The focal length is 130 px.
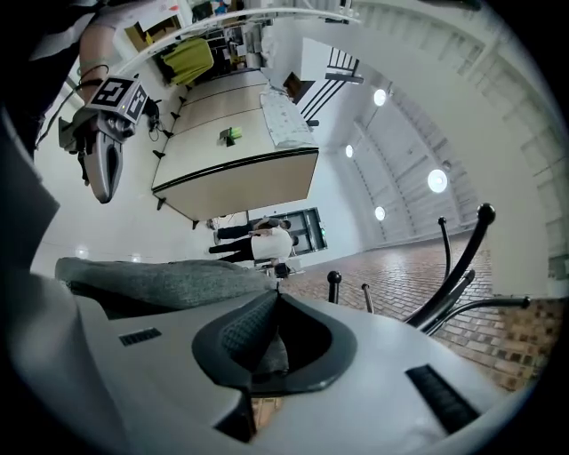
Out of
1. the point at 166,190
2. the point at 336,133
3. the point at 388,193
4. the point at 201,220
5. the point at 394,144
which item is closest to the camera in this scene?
the point at 166,190

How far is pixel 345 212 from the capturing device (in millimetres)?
4592

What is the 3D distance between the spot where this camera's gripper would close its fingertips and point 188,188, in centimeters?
148.0

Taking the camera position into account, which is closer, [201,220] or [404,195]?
[201,220]

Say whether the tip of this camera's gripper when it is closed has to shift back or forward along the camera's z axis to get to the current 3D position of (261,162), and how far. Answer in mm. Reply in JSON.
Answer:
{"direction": "forward", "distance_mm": 991}

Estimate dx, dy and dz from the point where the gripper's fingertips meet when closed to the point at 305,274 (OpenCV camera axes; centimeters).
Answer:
(55.5, 113.3, 302.9)

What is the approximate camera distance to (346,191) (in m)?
4.740

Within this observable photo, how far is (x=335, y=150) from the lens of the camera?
515.6cm

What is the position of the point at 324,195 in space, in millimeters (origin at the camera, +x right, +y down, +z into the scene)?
(1547, -1129, 4743)

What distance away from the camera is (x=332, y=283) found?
16.6cm

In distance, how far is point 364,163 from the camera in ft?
14.396

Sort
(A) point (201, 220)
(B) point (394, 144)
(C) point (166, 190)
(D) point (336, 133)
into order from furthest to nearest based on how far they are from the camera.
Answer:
(D) point (336, 133) → (B) point (394, 144) → (A) point (201, 220) → (C) point (166, 190)

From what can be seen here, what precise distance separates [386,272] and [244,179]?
7.229 ft

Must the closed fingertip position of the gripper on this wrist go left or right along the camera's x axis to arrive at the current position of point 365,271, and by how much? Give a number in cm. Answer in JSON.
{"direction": "right", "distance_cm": 140.8}

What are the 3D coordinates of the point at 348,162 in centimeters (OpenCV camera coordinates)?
(275.2, -268.7, 502.8)

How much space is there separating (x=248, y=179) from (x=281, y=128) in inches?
24.02

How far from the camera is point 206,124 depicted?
1227 mm

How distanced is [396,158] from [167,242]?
5.586 m

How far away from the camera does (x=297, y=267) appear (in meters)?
3.513

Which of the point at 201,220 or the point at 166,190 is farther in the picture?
the point at 201,220

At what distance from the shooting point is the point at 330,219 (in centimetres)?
457.5

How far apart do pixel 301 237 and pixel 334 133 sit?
4.106 metres

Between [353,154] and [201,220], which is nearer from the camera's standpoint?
[201,220]

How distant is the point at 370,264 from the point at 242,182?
2699 millimetres

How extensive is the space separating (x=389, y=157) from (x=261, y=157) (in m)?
4.533

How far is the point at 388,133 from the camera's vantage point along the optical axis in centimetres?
304.0

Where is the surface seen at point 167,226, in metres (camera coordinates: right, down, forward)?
(-1.297, 0.006, 1.235)
